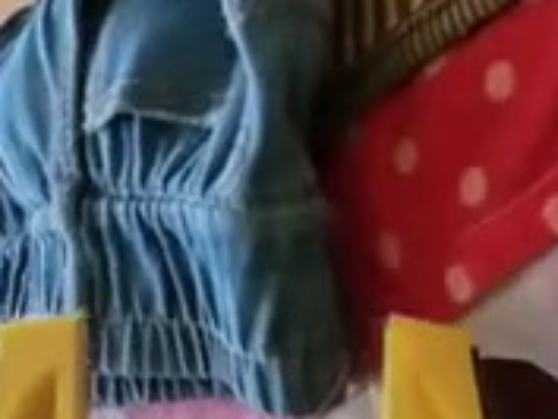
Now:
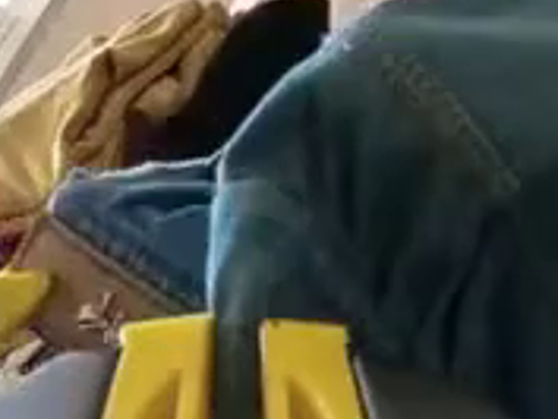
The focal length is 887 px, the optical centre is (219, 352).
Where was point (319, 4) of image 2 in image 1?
out of view
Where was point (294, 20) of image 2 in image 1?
out of view
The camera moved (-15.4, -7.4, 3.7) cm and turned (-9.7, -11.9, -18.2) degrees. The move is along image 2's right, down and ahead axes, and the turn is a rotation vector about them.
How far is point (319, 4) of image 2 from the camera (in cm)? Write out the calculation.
Same point in image 1: out of view, so can't triangulate
Depth ≈ 86.8 cm
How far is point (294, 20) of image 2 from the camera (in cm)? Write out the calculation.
Same point in image 1: out of view, so can't triangulate
Depth ≈ 86.6 cm
